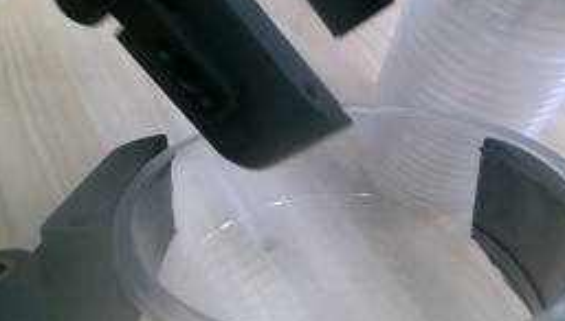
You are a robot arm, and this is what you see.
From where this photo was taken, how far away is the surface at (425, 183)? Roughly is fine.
20 cm
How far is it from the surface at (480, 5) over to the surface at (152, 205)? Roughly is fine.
12 cm
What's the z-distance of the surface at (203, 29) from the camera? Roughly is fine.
8 cm
